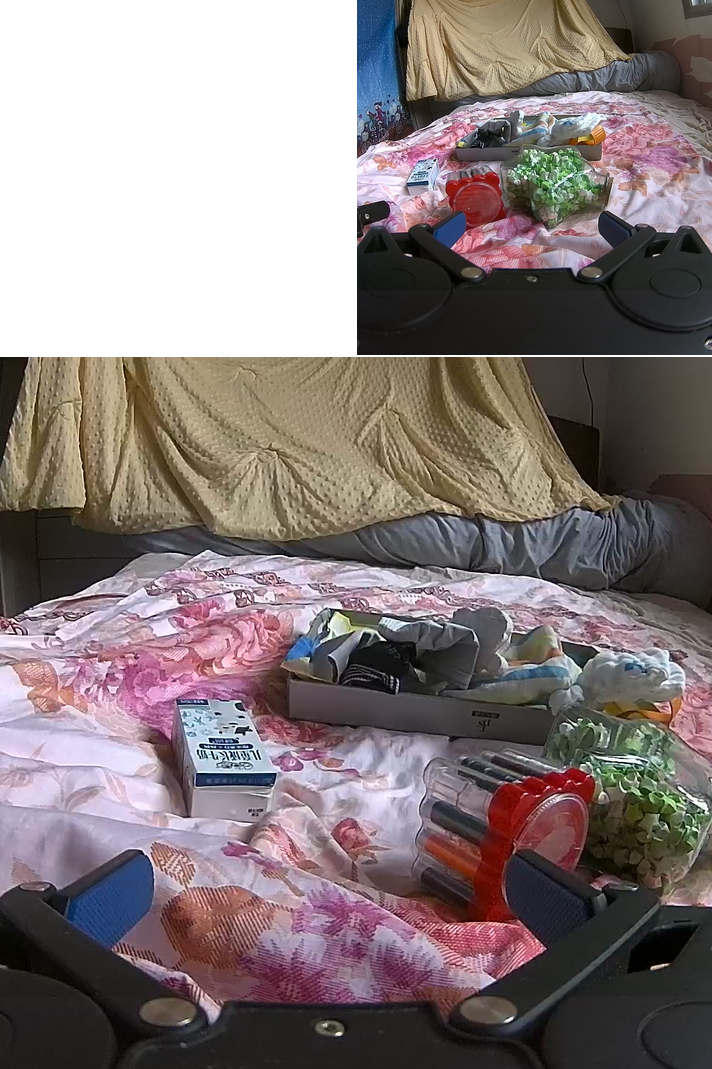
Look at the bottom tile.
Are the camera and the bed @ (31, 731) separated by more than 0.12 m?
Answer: Yep
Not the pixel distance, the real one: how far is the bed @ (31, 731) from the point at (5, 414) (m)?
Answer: ~1.316 m
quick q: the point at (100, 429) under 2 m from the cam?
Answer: Yep
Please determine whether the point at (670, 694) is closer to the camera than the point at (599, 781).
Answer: Nope
